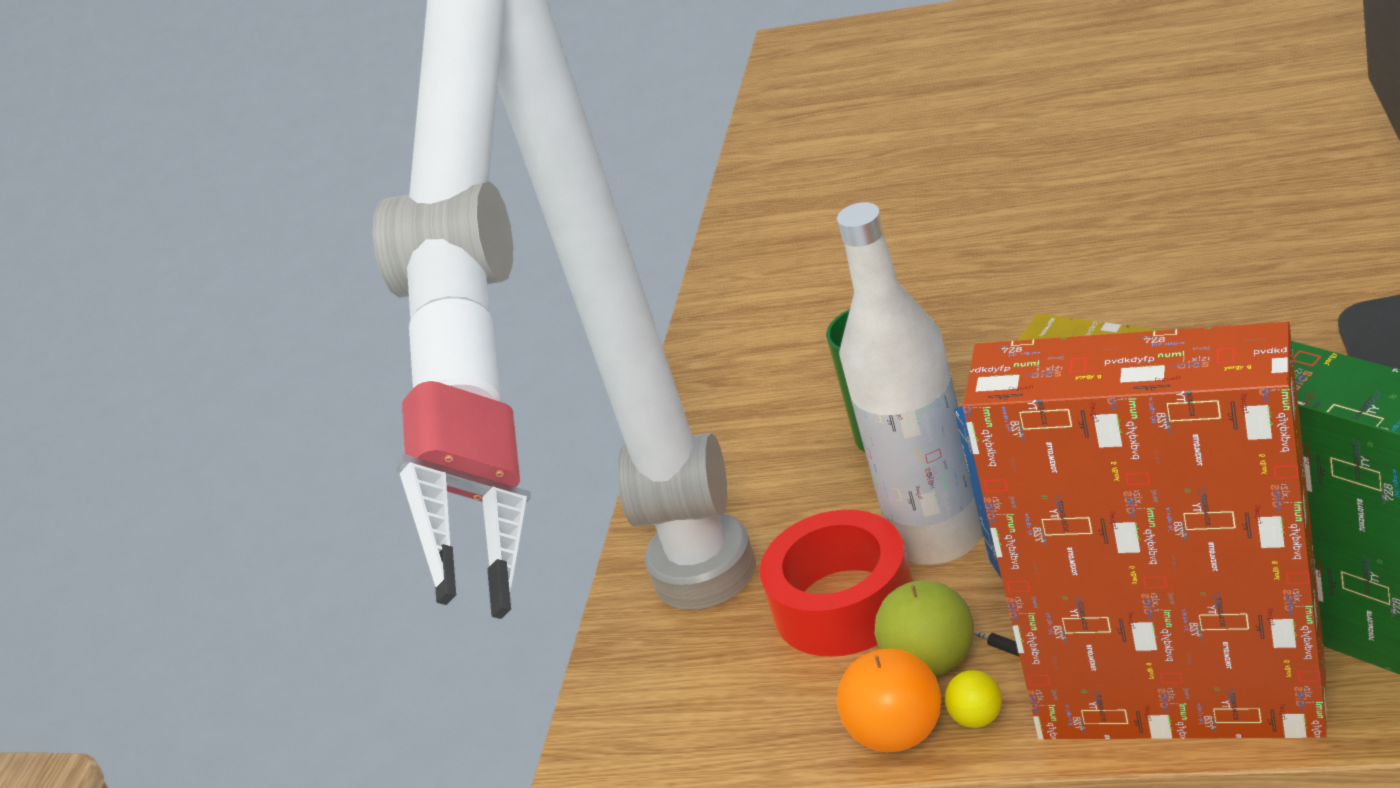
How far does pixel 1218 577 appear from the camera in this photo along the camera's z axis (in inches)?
50.39

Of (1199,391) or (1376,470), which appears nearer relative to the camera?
(1199,391)

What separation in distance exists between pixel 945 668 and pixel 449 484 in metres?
0.447

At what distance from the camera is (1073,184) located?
1.946 m

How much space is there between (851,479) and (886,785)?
33.6 centimetres

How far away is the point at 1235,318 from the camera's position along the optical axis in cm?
172.2

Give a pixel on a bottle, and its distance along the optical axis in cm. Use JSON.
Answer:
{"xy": [904, 402], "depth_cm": 148.4}

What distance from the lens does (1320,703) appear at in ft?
4.361

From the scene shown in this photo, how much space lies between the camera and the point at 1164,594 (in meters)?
1.299

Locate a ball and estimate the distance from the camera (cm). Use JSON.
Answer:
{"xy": [973, 699], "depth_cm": 140.9}

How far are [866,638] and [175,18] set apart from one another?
13.923ft

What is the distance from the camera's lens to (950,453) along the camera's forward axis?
1.525 metres

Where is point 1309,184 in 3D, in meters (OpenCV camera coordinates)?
(0.551, -0.189, 1.848)

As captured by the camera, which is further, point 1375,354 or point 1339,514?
point 1375,354

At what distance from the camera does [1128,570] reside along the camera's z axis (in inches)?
50.90

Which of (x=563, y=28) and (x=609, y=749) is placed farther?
(x=563, y=28)

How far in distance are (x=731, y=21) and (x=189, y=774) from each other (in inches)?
86.07

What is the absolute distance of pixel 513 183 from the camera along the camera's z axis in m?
4.154

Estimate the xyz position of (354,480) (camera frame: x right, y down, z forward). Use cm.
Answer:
(-58.7, 14.7, 347.2)
